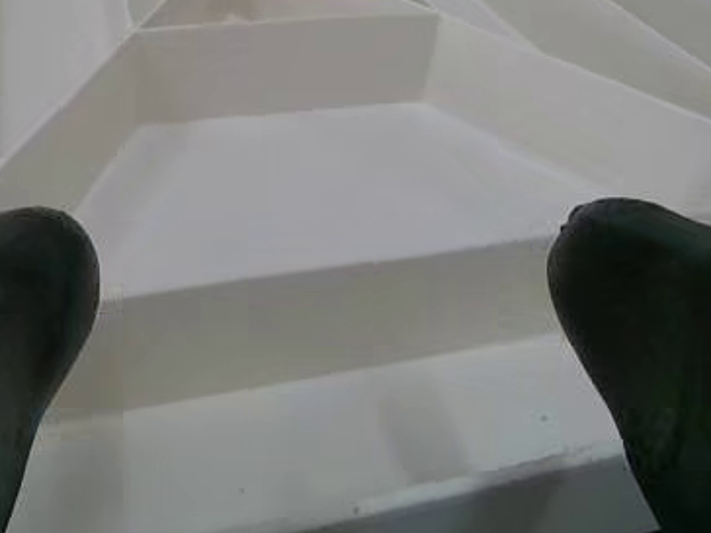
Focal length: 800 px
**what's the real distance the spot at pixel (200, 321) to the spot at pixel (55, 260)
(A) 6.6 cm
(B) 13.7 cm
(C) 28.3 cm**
A

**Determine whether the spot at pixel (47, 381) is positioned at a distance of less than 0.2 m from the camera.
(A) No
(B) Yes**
B

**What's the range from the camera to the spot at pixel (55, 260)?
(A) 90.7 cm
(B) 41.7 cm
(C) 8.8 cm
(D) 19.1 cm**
C

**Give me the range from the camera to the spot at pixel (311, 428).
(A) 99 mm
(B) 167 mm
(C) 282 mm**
B

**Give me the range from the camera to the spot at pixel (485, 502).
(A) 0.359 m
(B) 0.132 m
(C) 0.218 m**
B

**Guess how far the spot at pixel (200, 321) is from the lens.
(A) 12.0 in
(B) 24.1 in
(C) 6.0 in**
C

